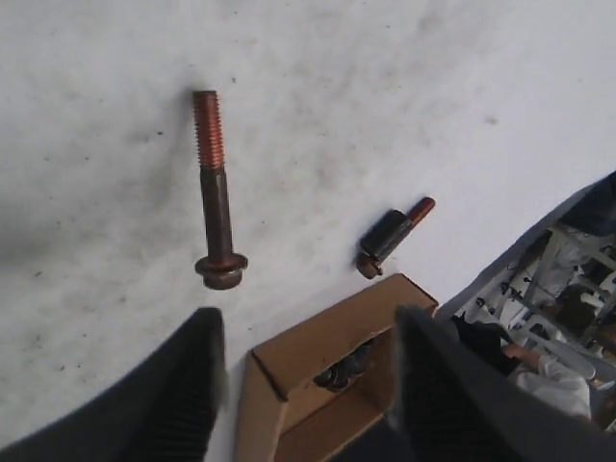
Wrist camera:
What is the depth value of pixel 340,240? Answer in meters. around 0.300 m
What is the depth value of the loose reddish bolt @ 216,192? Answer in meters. around 0.172 m
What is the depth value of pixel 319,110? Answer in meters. around 0.221 m
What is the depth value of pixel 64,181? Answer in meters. around 0.162 m
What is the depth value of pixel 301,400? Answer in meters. around 0.403 m
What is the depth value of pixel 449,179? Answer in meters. around 0.350 m
